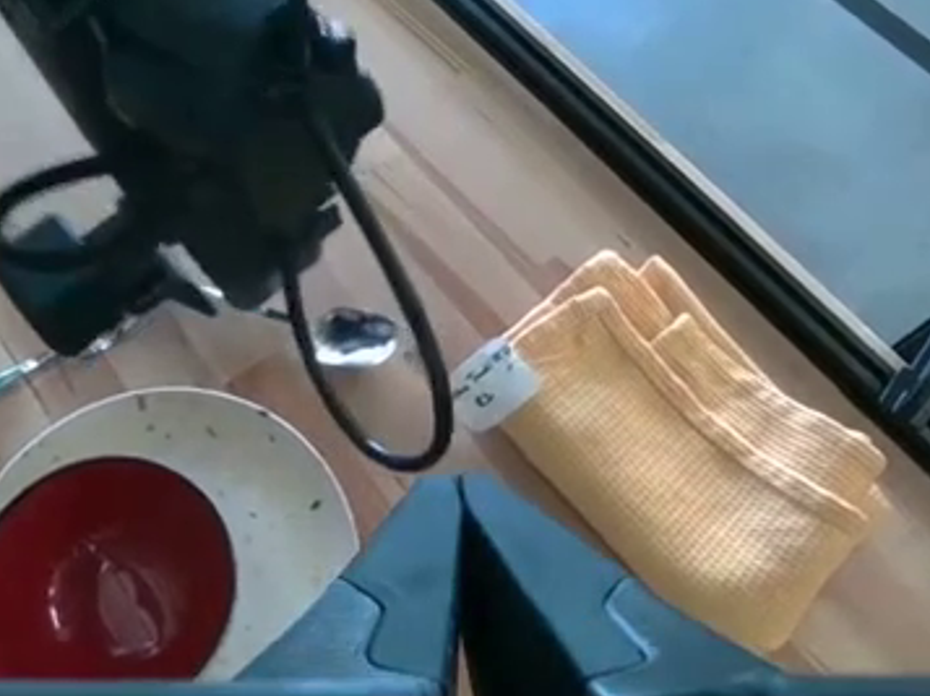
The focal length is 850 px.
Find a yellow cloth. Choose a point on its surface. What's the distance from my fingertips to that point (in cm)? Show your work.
Where the fingertips would meet: pixel (466, 504), depth: about 10.9 cm
Yellow cloth: pixel (712, 475), depth: about 42.7 cm
Ahead = object depth - fingertip depth = 42.7 - 10.9 = 31.8 cm
Right of the fingertips: about 15.5 cm
Down from the fingertips: about 4.0 cm
Total distance = sqrt(ahead^2 + right^2 + down^2) = sqrt(31.8^2 + 15.5^2 + 4.0^2) = 35.6 cm
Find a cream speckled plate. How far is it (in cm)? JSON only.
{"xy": [196, 428], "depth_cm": 46.3}
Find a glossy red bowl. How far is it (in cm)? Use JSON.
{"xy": [102, 559], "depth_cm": 40.2}
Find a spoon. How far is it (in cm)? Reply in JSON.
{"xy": [358, 337], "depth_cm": 48.2}
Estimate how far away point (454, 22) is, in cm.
59.0
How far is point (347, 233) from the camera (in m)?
0.518
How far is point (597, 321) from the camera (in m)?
0.448
